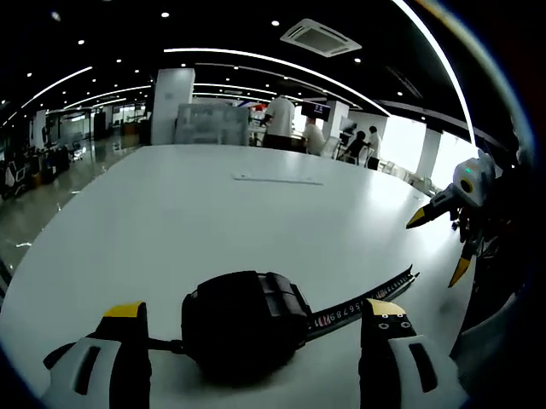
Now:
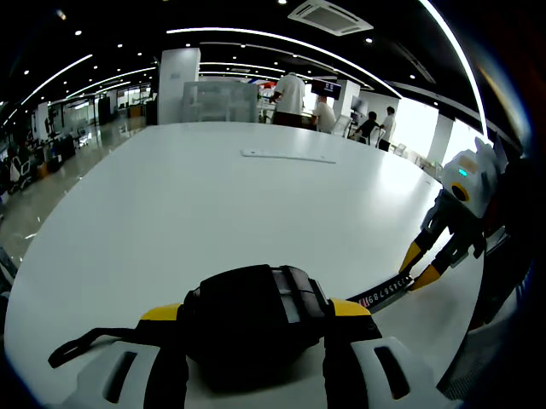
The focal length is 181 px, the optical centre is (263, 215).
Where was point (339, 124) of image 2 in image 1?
[328, 145]
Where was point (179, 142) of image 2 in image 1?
[172, 164]
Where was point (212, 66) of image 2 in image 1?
[205, 87]
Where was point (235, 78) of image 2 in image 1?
[227, 100]
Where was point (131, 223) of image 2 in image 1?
[126, 240]
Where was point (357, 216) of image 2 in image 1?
[344, 235]
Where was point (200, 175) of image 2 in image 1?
[193, 197]
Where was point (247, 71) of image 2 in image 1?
[240, 93]
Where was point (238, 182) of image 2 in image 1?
[229, 204]
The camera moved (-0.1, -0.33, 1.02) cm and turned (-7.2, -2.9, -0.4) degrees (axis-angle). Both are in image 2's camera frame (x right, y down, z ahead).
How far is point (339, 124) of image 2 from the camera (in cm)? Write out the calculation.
In image 1: (328, 145)
Lens distortion: too large to triangulate
Depth by eye ≈ 297.9 cm
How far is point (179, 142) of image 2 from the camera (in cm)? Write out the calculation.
In image 1: (172, 164)
Lens distortion: too large to triangulate
Depth by eye ≈ 49.0 cm
